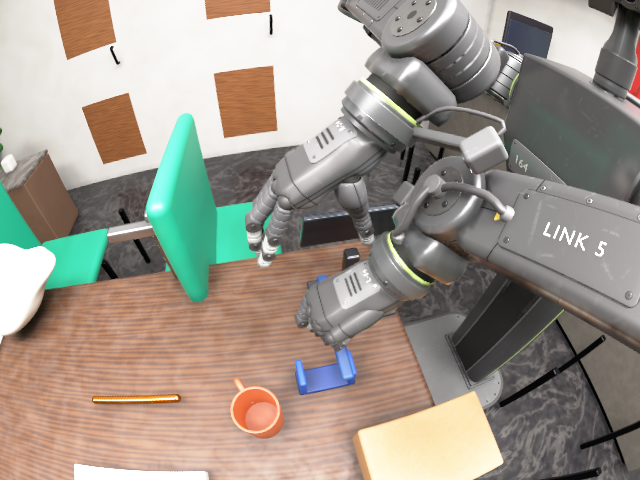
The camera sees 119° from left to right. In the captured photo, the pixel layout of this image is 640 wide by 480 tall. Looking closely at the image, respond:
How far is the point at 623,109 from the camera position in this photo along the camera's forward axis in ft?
0.73

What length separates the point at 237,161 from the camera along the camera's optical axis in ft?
7.97

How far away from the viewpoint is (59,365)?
1.700ft

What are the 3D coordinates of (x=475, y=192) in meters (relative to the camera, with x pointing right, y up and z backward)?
(0.099, 0.030, -0.178)

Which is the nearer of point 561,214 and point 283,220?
point 561,214

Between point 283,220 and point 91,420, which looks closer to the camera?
point 283,220

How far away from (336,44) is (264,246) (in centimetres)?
231.7

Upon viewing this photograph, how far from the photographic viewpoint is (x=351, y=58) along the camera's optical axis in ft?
6.98

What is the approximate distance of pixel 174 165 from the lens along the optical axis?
0.57 meters

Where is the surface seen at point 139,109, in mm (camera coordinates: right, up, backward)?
(-1425, 1030, -1995)

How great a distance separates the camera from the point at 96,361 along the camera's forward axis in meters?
0.54

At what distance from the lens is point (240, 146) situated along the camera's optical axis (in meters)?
2.49

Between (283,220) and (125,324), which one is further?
(125,324)

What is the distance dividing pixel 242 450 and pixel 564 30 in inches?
107.55

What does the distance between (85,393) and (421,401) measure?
72.1 cm

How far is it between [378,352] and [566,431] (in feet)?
4.39

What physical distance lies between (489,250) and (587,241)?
63mm

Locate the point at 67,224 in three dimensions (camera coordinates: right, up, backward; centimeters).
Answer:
(-194.8, 12.0, -181.9)

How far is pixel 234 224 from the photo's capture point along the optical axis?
1217 millimetres

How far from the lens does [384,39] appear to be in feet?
0.59

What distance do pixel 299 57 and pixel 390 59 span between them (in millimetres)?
2256

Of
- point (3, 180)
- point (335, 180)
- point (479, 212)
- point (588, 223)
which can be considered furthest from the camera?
point (3, 180)

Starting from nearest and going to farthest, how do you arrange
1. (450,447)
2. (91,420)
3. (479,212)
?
(479,212), (450,447), (91,420)
